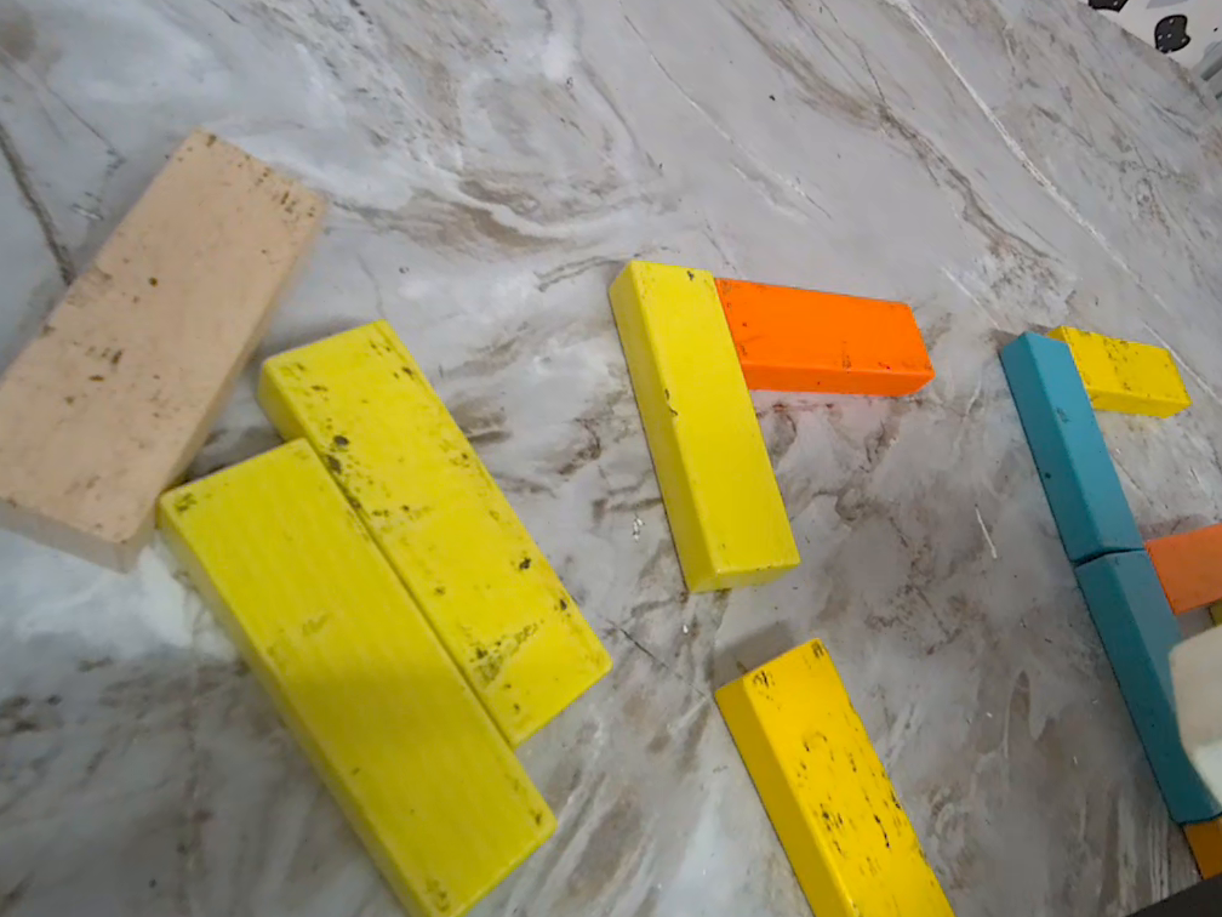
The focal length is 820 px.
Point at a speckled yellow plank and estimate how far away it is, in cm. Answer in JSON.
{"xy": [803, 740], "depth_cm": 19.8}
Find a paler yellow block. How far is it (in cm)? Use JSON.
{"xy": [398, 735], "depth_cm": 15.4}
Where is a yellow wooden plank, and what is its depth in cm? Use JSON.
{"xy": [730, 523], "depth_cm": 21.0}
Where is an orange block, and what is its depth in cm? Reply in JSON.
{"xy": [810, 341], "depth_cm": 25.7}
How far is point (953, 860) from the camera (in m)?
0.227
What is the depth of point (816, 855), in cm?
19.1
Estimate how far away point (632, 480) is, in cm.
21.8
